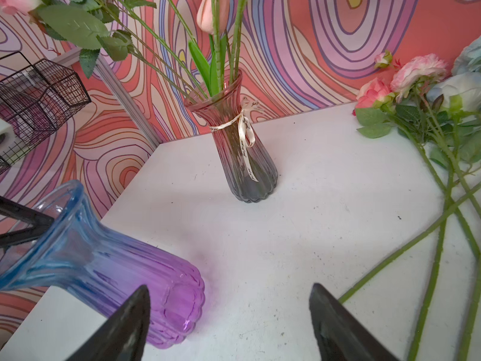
If the wrist camera rolled 180 degrees about its lens axis, on which side of the stem at (465, 336) would the purple-blue vase at (84, 258) appear, right or left?
Right
Would the NumPy slice img[:, :img.shape[1] // 2] include the stem at (465, 336)?
No
Does a band rising from the image's bottom edge touch the purple-blue vase at (84, 258) before it touches the stem at (465, 336)?
No
